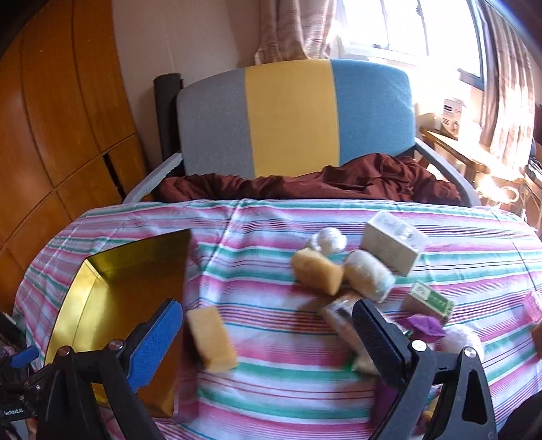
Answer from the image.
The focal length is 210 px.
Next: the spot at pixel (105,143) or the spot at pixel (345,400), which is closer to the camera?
the spot at pixel (345,400)
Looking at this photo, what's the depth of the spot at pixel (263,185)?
about 476 millimeters
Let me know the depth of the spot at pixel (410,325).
about 184 millimeters
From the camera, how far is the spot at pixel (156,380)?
about 179 millimeters
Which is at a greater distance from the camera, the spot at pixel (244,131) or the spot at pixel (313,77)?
the spot at pixel (244,131)
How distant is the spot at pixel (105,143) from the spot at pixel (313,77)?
about 1182 millimeters
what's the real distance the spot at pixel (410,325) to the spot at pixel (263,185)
about 394 millimeters
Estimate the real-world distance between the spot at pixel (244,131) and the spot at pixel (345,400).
about 962 millimeters
